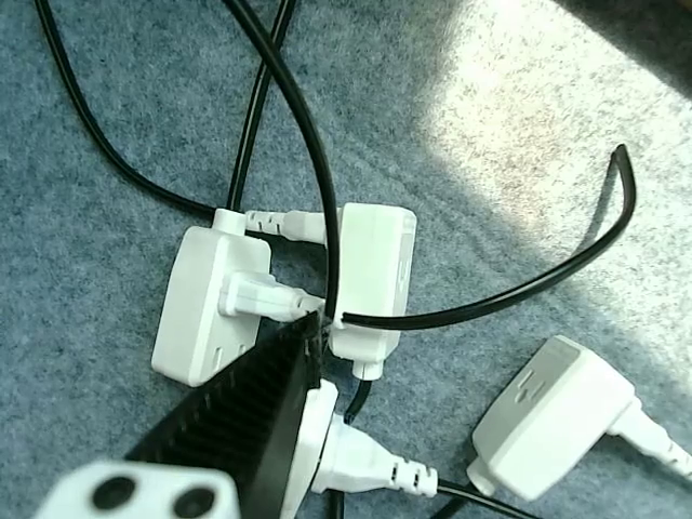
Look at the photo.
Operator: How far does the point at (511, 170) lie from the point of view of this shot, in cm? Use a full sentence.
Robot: Seen from the camera, the point at (511, 170) lies at a depth of 16.8 cm.
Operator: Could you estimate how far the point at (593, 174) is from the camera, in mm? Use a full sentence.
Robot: Relative to the camera, the point at (593, 174) sits at a depth of 166 mm.
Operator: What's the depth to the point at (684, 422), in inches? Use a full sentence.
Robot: Along the camera's viewing axis, the point at (684, 422) is 6.6 in out.
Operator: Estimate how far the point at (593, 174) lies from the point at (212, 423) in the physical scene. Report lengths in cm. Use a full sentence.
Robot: From the point at (212, 423) to the point at (593, 174) it is 14.5 cm.
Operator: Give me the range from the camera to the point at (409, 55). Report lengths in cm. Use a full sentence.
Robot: Seen from the camera, the point at (409, 55) lies at a depth of 16.7 cm.
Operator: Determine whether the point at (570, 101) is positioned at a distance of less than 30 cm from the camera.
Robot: Yes.
